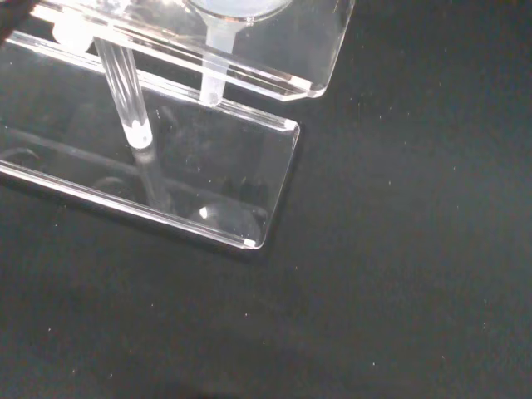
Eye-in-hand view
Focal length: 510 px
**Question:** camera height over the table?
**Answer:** around 31.5 centimetres

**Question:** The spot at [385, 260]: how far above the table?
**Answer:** around 0.0 centimetres

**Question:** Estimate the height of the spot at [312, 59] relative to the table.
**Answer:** around 17.6 centimetres

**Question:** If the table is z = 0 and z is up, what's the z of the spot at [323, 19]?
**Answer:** around 17.7 centimetres

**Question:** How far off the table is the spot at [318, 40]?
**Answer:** around 17.6 centimetres

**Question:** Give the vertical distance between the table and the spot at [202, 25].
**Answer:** around 17.5 centimetres

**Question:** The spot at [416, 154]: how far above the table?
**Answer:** around 0.0 centimetres

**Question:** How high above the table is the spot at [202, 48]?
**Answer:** around 17.4 centimetres

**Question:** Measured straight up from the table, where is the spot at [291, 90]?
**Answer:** around 17.4 centimetres

